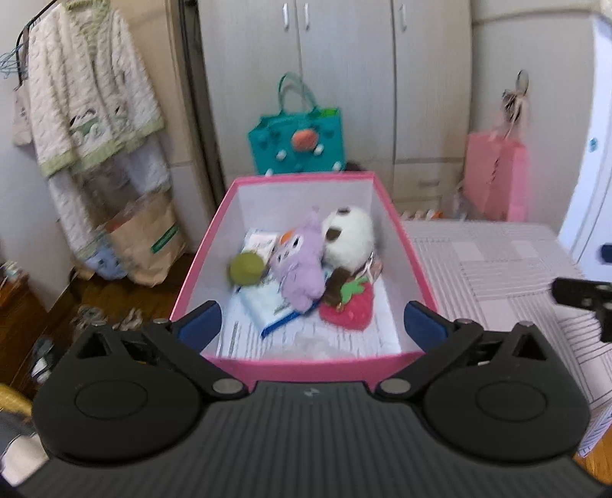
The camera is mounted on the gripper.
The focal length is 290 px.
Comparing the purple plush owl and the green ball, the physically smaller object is the green ball.
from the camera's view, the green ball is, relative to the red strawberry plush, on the left.
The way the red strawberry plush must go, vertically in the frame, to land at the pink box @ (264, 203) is up.
